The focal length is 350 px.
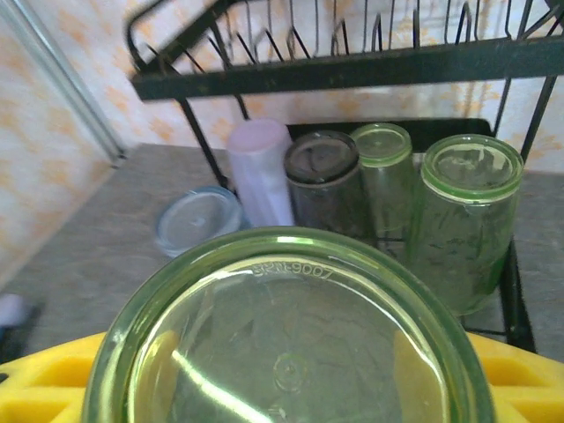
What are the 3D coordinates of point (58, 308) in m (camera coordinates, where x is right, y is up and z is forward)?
(-0.292, -0.129, 0.439)

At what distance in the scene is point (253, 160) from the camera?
30.9 centimetres

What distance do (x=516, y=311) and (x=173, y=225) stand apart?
0.262 metres

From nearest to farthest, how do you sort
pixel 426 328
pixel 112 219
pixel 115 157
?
pixel 426 328 < pixel 112 219 < pixel 115 157

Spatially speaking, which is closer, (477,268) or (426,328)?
(426,328)

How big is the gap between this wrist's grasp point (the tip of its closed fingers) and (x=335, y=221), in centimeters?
18.5

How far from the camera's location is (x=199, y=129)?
1.044 feet

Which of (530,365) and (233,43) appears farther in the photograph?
(233,43)

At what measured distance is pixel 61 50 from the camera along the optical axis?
0.579 metres

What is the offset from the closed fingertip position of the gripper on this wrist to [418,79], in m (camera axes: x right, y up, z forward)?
(0.068, 0.102, 0.083)

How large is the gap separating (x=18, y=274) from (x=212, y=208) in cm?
42.8

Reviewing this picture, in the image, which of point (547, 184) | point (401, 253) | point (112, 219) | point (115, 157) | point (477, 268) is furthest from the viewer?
point (115, 157)

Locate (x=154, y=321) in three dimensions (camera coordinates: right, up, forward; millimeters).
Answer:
(-24, -20, 62)

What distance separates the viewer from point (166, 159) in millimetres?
625

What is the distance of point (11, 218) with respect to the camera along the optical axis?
574 mm

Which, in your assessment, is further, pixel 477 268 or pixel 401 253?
pixel 401 253

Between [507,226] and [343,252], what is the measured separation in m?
0.216

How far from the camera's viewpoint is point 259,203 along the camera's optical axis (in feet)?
1.087

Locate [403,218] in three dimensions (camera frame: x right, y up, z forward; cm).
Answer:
(12.6, -1.1, 36.9)

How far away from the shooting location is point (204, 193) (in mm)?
269

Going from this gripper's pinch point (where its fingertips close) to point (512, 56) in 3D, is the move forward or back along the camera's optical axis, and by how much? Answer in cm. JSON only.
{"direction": "forward", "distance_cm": 6.5}

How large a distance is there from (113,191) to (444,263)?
1.765 feet

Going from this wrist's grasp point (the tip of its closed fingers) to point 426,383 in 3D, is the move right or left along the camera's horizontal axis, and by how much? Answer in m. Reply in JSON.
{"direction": "right", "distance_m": 0.024}

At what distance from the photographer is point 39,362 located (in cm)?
6.8

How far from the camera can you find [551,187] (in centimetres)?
39.3

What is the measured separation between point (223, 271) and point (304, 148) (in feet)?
0.711

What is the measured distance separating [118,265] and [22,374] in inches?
17.50
